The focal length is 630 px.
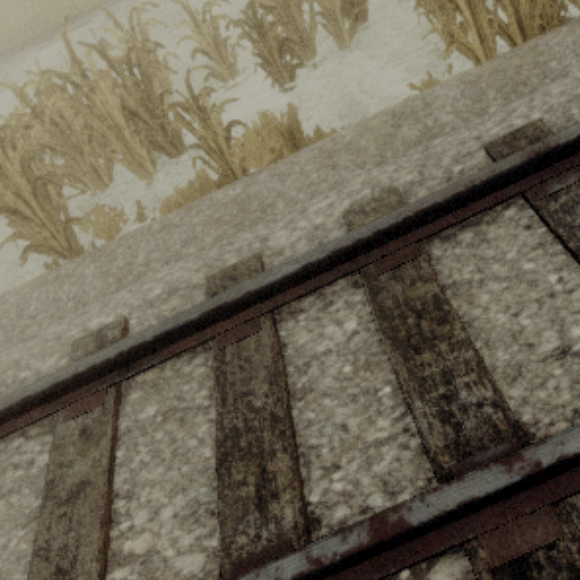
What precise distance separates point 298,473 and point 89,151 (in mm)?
5390

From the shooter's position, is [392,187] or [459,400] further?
[392,187]

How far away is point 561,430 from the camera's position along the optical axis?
2.60 metres

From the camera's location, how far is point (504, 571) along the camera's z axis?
2.36 metres

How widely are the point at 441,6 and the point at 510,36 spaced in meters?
0.83

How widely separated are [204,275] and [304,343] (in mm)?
1098

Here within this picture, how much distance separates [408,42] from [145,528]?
20.0ft

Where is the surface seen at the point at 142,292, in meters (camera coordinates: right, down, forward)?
(-1.02, -0.02, 4.53)

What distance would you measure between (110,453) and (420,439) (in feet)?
5.49

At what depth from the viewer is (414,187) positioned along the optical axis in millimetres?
3935

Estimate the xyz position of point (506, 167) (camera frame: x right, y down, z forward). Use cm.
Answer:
(120, -68, 333)

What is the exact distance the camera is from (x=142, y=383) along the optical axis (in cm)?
390

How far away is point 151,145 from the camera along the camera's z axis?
7.19 m

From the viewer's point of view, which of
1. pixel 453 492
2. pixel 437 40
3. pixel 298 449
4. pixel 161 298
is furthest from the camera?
pixel 437 40

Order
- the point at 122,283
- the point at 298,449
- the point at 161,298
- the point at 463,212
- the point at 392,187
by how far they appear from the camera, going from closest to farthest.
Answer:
the point at 298,449 → the point at 463,212 → the point at 392,187 → the point at 161,298 → the point at 122,283

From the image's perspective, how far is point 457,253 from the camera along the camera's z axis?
3427 mm

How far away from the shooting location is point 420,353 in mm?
3065

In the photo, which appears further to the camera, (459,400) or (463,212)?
(463,212)

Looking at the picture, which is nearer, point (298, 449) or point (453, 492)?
point (453, 492)

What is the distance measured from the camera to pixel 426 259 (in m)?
3.42

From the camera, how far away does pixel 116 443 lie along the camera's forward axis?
145 inches

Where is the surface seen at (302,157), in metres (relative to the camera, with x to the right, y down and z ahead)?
(0.11, -1.10, 5.03)

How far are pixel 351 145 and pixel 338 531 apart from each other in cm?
305
